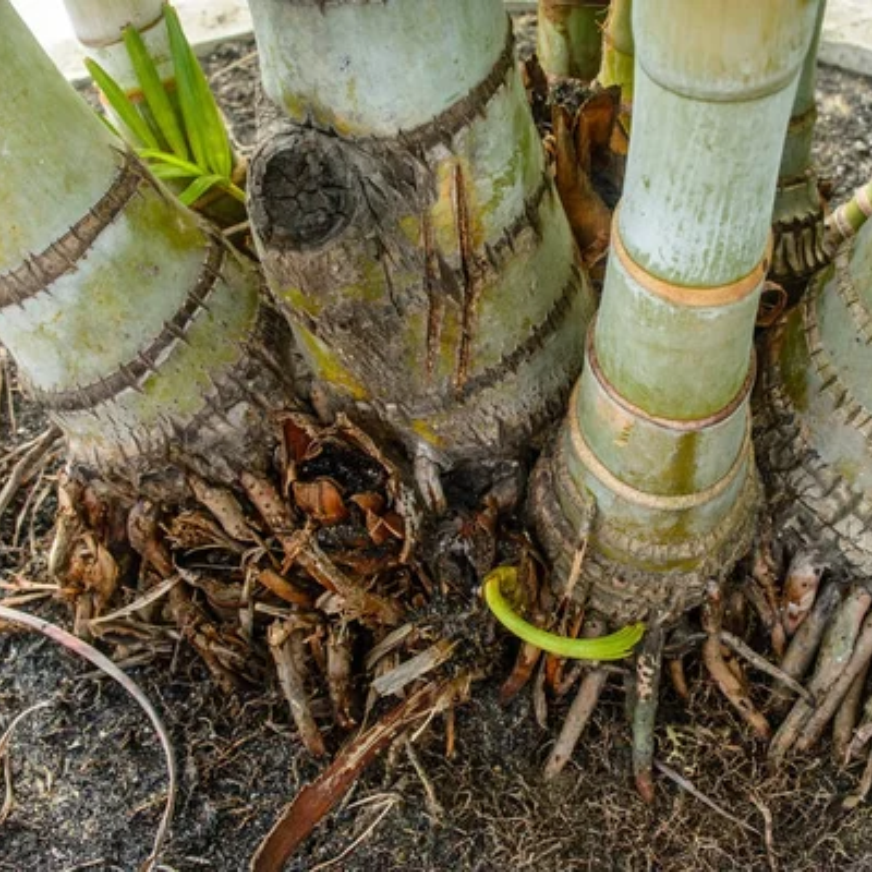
the young green sprout at (552, 639) camera distance: 91.0 centimetres.
